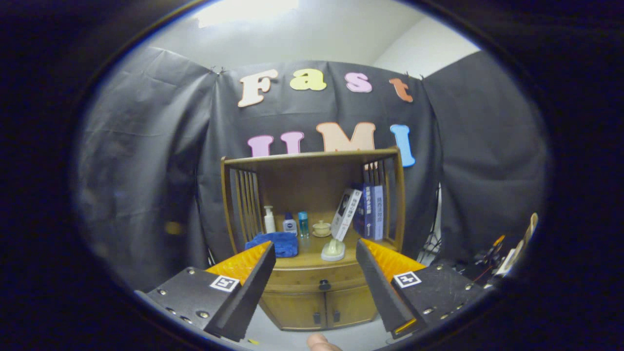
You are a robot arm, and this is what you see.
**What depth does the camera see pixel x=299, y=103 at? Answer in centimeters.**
85.8 centimeters

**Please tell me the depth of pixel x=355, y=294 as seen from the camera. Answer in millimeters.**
408 millimeters

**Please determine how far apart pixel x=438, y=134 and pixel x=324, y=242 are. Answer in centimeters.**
128.3 centimeters

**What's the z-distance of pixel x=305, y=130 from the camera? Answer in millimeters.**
847 millimeters

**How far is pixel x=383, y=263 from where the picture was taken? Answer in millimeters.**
95 millimeters

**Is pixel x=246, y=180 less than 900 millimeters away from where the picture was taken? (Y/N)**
Y

